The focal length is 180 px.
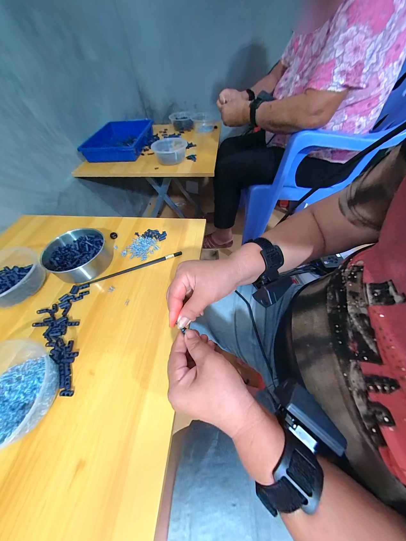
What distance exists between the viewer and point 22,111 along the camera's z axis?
504 mm

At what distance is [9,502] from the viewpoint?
21.6 cm

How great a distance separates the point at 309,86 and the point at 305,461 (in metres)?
0.716

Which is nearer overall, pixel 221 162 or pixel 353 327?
pixel 353 327

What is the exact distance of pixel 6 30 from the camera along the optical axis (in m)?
0.498

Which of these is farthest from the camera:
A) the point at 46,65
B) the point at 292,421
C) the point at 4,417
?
the point at 46,65

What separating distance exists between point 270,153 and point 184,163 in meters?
0.333

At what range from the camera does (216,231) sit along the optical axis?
1091 millimetres

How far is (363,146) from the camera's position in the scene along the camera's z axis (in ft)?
1.663

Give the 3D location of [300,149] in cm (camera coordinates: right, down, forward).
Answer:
(28.6, -35.4, 52.7)

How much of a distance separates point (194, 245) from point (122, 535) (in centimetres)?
44.1

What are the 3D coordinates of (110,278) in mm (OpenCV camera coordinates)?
(-203, 17, 396)

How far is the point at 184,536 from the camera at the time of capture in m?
0.207

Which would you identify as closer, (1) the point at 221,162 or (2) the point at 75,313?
(2) the point at 75,313

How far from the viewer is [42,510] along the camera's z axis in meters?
0.205

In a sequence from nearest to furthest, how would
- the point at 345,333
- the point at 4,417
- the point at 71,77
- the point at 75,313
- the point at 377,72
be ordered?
1. the point at 345,333
2. the point at 4,417
3. the point at 75,313
4. the point at 377,72
5. the point at 71,77

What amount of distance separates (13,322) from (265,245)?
0.481 meters

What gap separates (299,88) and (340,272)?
623 mm

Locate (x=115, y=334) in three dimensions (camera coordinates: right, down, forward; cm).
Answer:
(-15.8, 11.7, 32.6)

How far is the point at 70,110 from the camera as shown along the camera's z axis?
718mm

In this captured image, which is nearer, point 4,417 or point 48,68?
point 4,417

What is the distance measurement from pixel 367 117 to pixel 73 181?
3.315ft

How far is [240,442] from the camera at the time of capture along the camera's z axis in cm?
16.4
